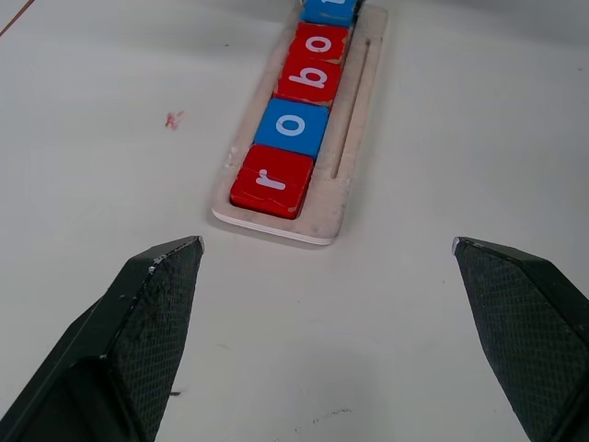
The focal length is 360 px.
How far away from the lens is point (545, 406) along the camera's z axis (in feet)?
0.21

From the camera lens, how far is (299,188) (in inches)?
6.37

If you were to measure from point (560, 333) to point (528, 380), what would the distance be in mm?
15

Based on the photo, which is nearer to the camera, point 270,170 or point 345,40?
point 270,170

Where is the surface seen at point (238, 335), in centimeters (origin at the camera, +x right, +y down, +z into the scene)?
(-2.1, 4.2, 13.5)

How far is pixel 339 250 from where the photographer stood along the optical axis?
0.15 m

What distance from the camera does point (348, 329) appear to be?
5.50 inches

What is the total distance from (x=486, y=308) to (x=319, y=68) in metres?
0.15

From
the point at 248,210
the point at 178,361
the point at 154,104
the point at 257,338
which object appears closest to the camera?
the point at 178,361

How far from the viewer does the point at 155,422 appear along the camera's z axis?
7.0 cm

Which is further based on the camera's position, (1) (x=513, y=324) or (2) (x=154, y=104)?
(2) (x=154, y=104)

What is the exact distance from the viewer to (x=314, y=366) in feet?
0.43

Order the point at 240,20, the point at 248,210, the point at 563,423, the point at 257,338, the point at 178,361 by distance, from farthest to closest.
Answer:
1. the point at 240,20
2. the point at 248,210
3. the point at 257,338
4. the point at 178,361
5. the point at 563,423

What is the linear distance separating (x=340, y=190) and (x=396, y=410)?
9.1 centimetres

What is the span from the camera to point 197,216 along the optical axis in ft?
0.52

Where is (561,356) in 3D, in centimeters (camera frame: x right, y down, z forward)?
(4.6, 2.3, 6.1)

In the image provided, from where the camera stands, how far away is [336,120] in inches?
7.26

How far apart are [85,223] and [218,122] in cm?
7.7

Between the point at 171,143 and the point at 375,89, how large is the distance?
113 mm

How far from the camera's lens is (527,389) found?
0.233 ft

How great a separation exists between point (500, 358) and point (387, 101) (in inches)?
5.91

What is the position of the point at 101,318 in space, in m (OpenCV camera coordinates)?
(-0.033, 0.016, 0.061)

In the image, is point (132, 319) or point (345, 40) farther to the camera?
point (345, 40)
